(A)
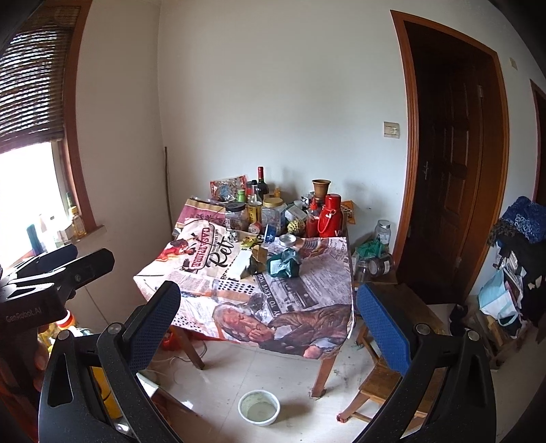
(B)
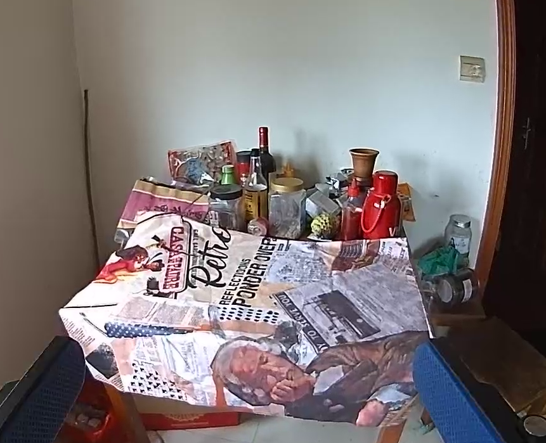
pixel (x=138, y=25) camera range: 1.236 m
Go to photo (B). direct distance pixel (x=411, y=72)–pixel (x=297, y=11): 0.420 m
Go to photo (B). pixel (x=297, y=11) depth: 1.143 m
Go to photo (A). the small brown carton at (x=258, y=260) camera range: 0.703 m
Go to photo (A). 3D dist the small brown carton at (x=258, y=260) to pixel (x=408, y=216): 0.918 m
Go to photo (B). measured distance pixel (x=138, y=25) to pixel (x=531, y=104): 2.058 m
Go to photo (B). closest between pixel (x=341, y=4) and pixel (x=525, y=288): pixel (x=341, y=4)
